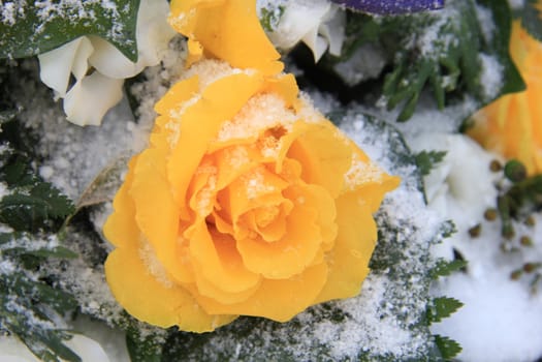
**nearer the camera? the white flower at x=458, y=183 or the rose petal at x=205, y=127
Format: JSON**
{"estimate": "rose petal"}

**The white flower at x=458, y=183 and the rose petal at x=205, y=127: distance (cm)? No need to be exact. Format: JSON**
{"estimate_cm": 15}

